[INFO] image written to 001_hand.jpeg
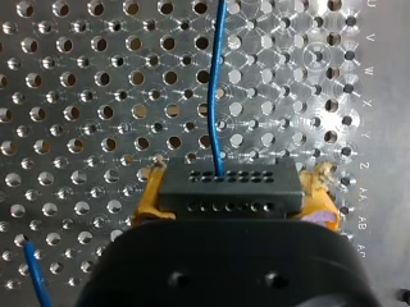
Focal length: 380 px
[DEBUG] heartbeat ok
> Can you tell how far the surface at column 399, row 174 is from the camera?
24.7 centimeters.
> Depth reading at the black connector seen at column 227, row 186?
11.2 centimeters.
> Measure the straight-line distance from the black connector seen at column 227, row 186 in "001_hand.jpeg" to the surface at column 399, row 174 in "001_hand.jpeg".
18.2 centimeters.
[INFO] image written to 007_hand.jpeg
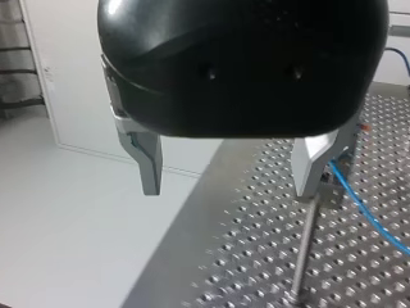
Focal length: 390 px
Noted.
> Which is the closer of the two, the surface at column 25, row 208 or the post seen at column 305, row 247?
The post seen at column 305, row 247.
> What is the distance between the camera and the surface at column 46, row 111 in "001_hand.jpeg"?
24.0 centimeters.
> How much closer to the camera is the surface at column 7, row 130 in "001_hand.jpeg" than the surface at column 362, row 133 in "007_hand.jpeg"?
32.0 centimeters.
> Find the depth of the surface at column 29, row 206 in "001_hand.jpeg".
25.0 centimeters.
